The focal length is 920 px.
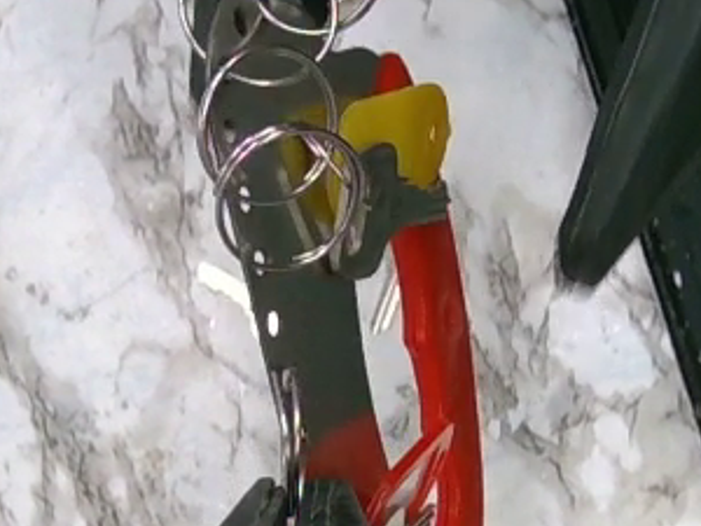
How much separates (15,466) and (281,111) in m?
0.283

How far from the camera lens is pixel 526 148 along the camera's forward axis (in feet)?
1.372

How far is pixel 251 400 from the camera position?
391 millimetres

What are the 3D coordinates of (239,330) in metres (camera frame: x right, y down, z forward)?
(-0.048, 0.030, 0.399)

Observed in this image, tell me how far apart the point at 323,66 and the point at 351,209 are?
28 millimetres

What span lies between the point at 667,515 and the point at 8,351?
0.958ft

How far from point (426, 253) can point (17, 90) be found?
302 millimetres

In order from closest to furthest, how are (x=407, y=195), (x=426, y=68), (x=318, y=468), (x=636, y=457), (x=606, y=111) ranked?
1. (x=606, y=111)
2. (x=318, y=468)
3. (x=407, y=195)
4. (x=636, y=457)
5. (x=426, y=68)

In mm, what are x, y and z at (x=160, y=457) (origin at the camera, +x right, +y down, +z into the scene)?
(-82, 83, 385)

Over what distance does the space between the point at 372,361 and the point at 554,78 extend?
0.501 ft

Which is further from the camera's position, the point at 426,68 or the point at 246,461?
the point at 426,68

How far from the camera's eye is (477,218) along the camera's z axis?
410 mm

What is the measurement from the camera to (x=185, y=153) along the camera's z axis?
0.423 metres

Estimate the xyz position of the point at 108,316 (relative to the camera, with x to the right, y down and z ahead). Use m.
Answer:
(-0.107, 0.024, 0.403)

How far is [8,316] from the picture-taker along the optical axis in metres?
0.404

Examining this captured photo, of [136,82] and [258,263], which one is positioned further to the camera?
[136,82]

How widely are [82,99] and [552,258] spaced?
0.736ft

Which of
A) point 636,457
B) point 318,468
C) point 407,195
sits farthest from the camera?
point 636,457

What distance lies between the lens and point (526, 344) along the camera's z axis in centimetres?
39.4

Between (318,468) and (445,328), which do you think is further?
(445,328)

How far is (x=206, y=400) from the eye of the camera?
15.41 inches

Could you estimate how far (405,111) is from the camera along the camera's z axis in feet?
0.598

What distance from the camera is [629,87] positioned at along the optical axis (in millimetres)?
124
